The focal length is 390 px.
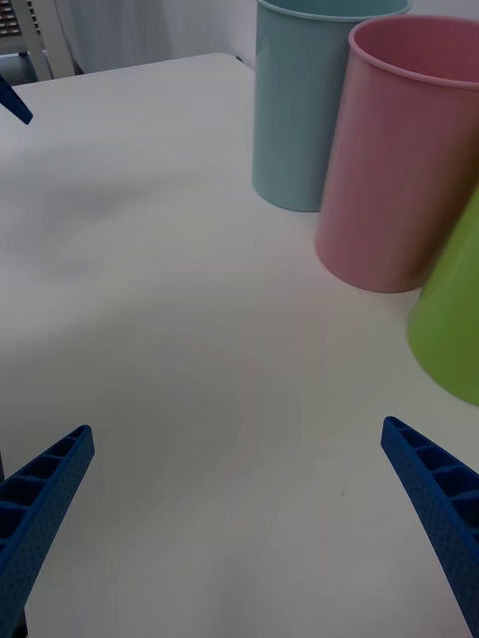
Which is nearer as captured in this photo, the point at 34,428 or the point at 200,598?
the point at 200,598

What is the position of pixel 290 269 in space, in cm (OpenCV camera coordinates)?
(6.5, -6.2, 46.3)

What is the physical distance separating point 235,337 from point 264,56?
0.305 m

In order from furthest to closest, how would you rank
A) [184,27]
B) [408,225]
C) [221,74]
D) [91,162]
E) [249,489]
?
1. [184,27]
2. [221,74]
3. [91,162]
4. [408,225]
5. [249,489]

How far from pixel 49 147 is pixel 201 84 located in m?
0.348

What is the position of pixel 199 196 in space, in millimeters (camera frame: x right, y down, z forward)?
(-51, -175, 549)

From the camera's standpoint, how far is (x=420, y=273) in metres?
0.426

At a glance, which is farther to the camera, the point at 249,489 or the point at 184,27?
the point at 184,27

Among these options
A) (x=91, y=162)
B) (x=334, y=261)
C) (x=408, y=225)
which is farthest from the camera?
(x=91, y=162)

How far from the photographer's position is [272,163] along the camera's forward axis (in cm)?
49.5

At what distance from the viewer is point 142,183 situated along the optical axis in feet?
1.861

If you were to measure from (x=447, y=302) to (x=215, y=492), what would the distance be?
249 millimetres

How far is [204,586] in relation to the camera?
26.9 centimetres

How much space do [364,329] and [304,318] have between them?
6.3 cm

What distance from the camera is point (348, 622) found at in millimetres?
258

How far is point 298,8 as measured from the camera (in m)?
0.471

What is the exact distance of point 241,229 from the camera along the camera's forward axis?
50.7 centimetres

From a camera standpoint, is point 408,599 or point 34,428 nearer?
point 408,599

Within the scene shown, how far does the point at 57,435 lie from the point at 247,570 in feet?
0.621

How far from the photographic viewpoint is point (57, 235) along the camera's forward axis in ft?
1.618

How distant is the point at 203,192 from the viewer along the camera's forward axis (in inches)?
21.89

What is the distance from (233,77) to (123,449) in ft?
2.615

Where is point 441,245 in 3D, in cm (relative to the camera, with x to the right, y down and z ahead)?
(20.9, -7.7, 39.4)
